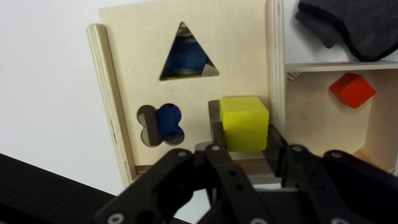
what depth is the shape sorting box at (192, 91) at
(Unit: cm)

18 cm or so.

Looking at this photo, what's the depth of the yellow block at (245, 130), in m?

Somewhere near 0.16 m.

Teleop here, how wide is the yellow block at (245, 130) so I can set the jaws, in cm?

It measures about 3 cm.

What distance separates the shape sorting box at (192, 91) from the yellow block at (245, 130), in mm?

Around 54 mm.

